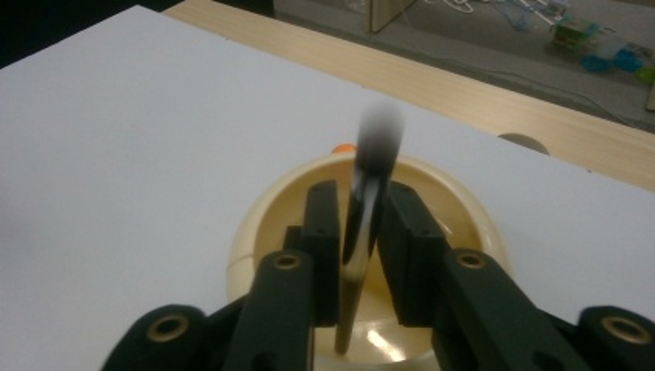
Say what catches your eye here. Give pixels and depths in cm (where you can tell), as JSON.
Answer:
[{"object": "slim dark stick", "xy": [360, 232]}, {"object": "holder", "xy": [263, 232], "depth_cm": 12.2}]

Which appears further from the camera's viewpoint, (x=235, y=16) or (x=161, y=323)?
(x=235, y=16)

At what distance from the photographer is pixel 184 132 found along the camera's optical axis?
305 millimetres

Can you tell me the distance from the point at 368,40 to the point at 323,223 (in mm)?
1719

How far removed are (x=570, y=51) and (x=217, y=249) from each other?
1845 mm

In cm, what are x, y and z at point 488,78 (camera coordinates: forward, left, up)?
(141.5, -69.1, 46.0)

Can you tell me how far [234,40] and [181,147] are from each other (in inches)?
8.43

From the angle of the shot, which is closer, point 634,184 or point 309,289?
point 309,289

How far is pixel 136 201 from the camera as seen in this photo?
0.259 m

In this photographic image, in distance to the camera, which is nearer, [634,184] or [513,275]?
[513,275]

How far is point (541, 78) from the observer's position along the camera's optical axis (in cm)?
139.8

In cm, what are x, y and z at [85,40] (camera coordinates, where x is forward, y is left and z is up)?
(42.2, 30.5, 18.5)

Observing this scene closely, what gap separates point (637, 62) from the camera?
140.2 centimetres

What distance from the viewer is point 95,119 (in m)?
0.325

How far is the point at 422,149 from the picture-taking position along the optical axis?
0.897 feet

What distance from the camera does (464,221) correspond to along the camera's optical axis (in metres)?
0.118

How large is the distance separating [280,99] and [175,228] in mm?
156

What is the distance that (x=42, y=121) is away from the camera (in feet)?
1.071
